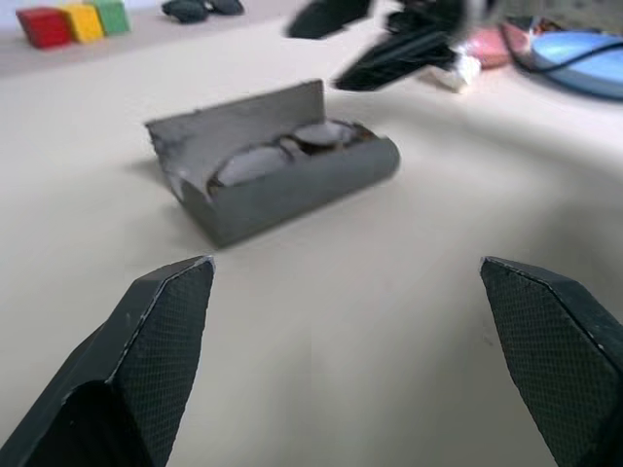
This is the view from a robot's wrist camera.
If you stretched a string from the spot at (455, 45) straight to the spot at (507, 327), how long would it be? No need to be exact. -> 24 cm
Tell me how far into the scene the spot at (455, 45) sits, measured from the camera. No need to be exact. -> 26 cm
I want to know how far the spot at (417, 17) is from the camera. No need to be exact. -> 26 cm
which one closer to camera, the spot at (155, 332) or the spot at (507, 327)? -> the spot at (155, 332)
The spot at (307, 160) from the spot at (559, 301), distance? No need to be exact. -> 21 cm
